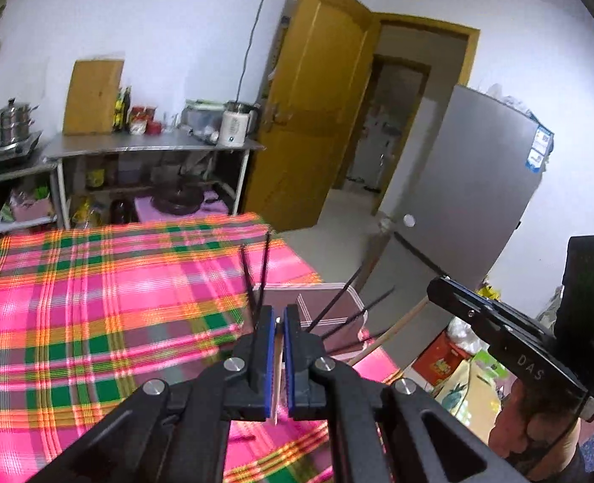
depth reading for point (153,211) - 128.7 centimetres
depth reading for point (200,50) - 119.6 centimetres
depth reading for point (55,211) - 80.8 centimetres
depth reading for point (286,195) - 191.0 centimetres
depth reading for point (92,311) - 31.7 centimetres
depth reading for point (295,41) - 119.6 centimetres
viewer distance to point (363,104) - 300.9 centimetres
